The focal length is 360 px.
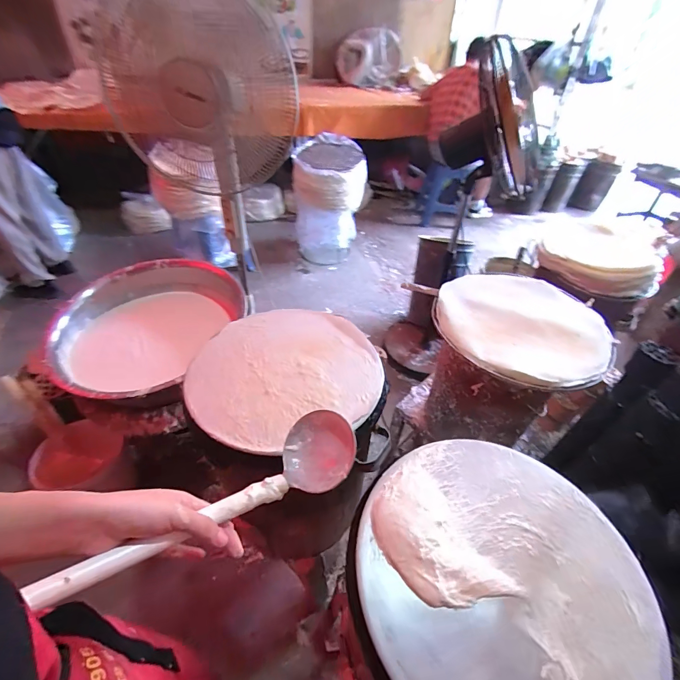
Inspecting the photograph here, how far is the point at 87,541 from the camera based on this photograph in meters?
0.306

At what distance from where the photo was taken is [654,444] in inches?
39.37

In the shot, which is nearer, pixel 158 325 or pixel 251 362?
pixel 251 362

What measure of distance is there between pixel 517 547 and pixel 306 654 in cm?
90.7

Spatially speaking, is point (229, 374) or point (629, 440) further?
point (629, 440)

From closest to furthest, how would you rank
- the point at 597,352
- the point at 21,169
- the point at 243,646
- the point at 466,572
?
1. the point at 466,572
2. the point at 597,352
3. the point at 243,646
4. the point at 21,169

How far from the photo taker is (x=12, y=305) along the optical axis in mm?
1957

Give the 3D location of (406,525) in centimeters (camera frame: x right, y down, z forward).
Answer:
(9.0, 25.0, 49.2)

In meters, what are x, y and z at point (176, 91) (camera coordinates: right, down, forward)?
(-0.414, -0.631, 0.926)

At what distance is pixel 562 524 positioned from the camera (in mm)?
527

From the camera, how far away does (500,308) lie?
2.955 ft

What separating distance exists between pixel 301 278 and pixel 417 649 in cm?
217.6

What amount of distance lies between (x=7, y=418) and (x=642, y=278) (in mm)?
2488

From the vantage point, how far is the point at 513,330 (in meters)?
0.826

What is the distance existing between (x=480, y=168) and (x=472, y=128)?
0.621ft

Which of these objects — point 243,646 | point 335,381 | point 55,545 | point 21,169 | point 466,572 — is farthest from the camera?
point 21,169

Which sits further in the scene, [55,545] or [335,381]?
[335,381]

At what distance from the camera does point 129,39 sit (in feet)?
6.467

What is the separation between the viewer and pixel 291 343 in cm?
77.2

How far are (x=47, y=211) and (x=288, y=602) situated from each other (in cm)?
246.7

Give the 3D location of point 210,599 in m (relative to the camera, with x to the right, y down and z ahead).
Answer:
(-0.394, 0.789, 1.110)

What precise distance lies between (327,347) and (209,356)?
0.241 meters

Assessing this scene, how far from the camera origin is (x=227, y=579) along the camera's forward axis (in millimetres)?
1161
